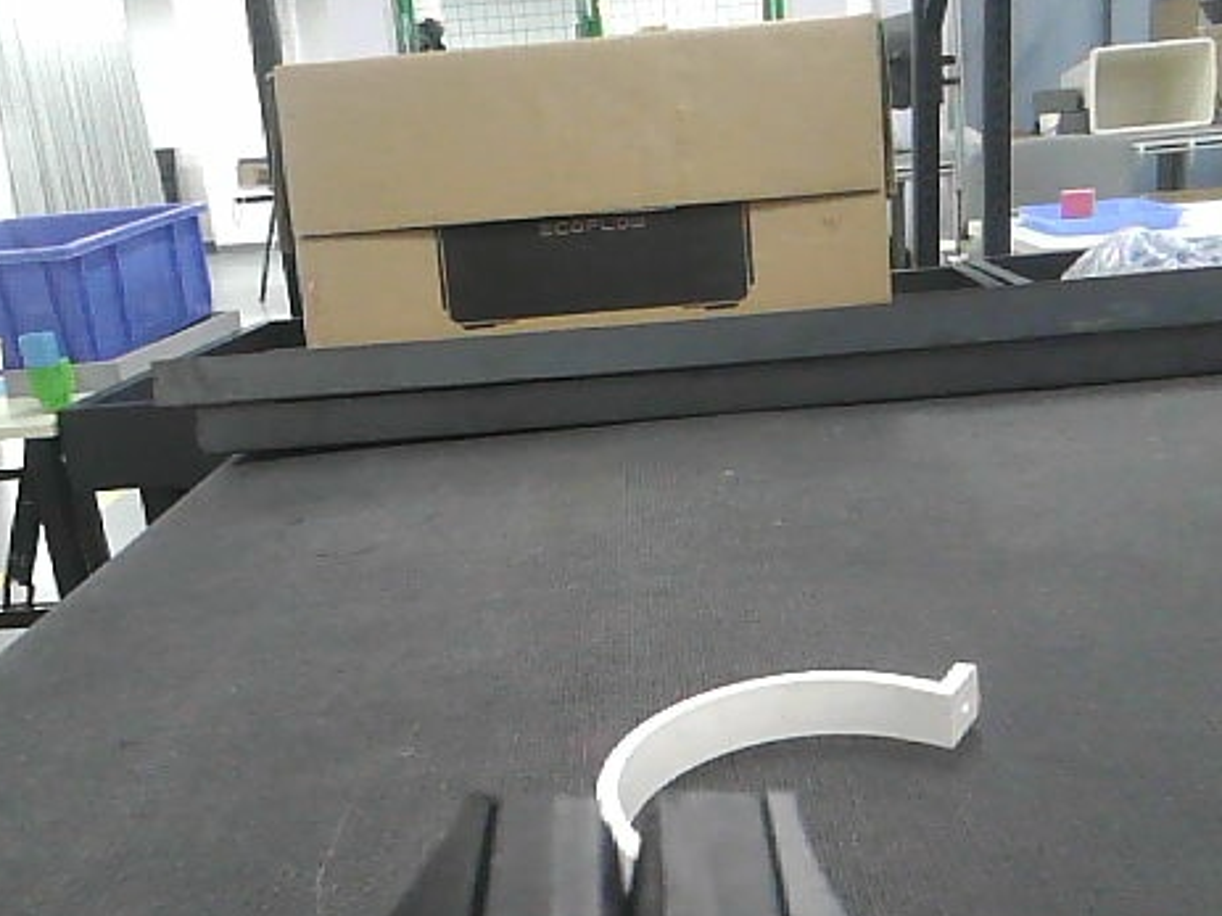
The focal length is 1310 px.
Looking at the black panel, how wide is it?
2.9 inches.
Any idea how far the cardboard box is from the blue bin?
36.9 inches.
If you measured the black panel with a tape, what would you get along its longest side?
9.5 inches.
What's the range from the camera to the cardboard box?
39.3 inches.
